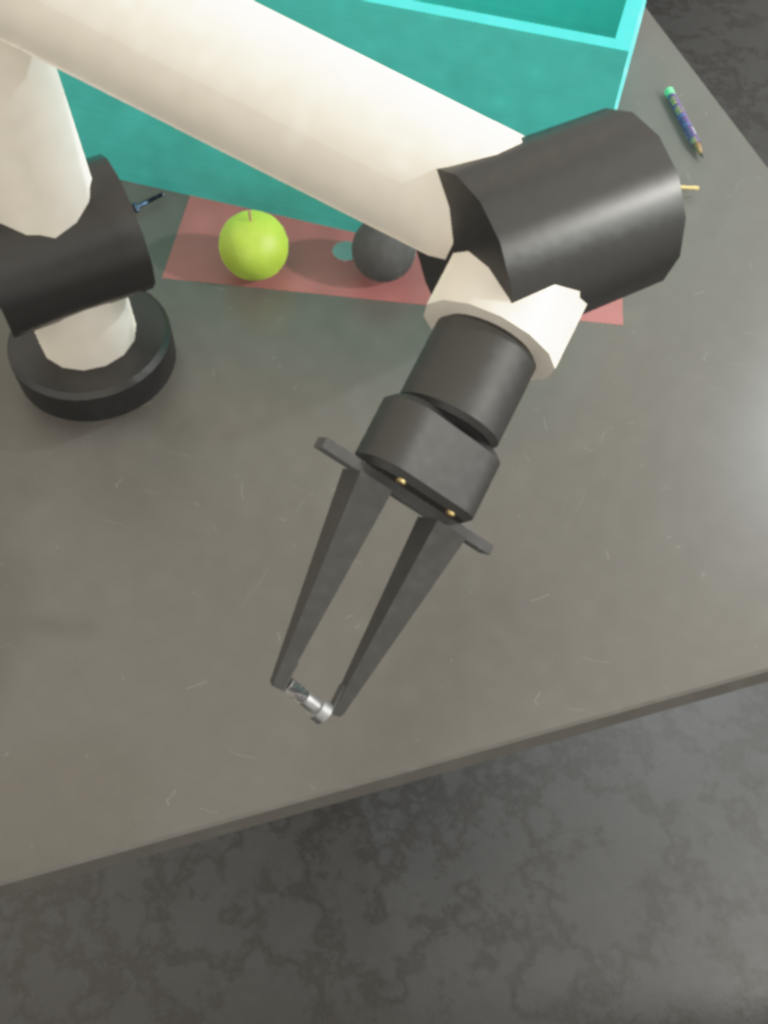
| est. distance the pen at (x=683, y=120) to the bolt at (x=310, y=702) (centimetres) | 79 |
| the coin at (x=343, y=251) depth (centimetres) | 86 |
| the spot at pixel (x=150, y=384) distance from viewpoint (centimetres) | 75 |
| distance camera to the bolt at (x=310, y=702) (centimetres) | 46 |
